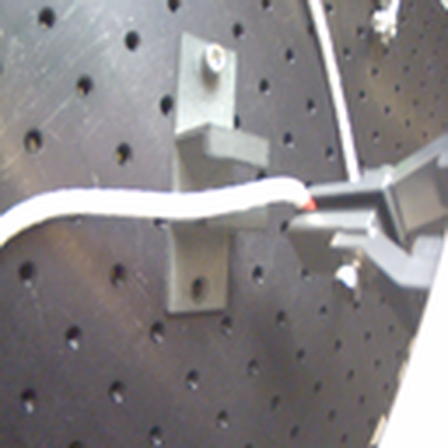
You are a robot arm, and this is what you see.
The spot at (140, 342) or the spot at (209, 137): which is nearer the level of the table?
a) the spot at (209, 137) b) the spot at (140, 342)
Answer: b
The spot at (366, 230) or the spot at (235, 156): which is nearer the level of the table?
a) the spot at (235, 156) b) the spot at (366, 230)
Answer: a
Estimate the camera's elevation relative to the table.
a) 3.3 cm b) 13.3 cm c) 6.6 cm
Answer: b
